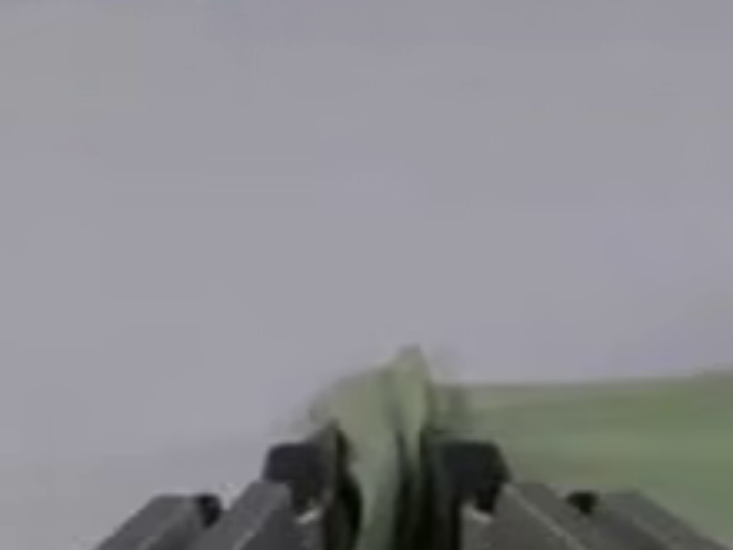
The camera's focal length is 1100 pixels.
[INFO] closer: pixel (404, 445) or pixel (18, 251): pixel (404, 445)
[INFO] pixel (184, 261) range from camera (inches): 11
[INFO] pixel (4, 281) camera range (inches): 11
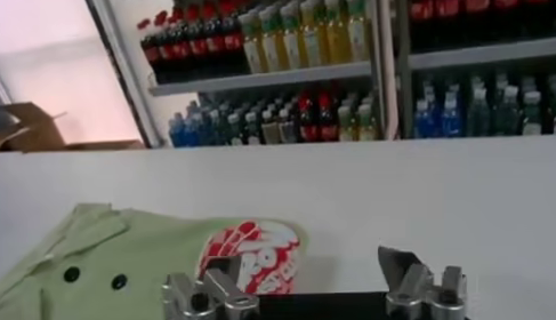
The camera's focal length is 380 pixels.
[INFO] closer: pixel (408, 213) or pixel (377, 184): pixel (408, 213)
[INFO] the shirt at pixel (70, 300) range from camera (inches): 15
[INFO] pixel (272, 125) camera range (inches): 54
